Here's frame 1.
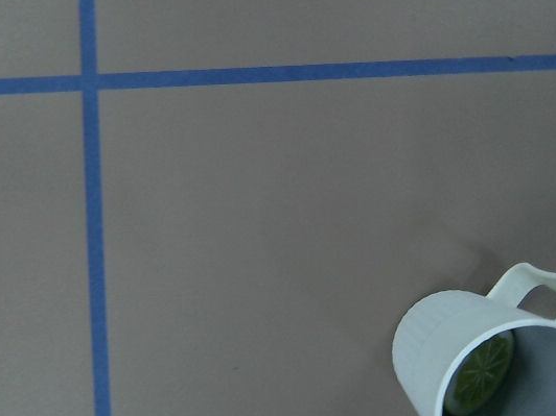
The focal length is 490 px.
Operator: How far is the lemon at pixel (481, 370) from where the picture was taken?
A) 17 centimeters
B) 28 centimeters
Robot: B) 28 centimeters
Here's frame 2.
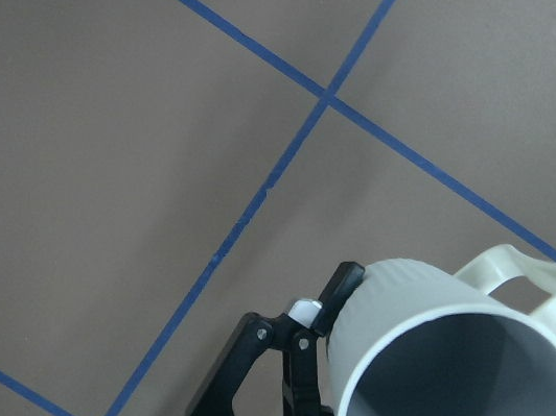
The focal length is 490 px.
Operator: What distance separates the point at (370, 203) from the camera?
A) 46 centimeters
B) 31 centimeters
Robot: A) 46 centimeters
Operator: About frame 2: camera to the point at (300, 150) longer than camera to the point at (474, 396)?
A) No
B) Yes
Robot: B) Yes
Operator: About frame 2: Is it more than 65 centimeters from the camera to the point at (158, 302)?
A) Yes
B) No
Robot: B) No
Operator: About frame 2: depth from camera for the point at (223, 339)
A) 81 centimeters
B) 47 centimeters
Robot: B) 47 centimeters
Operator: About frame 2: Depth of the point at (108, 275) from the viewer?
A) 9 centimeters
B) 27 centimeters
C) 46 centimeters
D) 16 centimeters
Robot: C) 46 centimeters
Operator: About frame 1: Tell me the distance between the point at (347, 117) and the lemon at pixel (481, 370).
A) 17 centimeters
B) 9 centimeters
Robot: A) 17 centimeters
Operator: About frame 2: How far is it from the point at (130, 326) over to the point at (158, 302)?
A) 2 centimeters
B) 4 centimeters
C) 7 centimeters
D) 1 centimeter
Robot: B) 4 centimeters
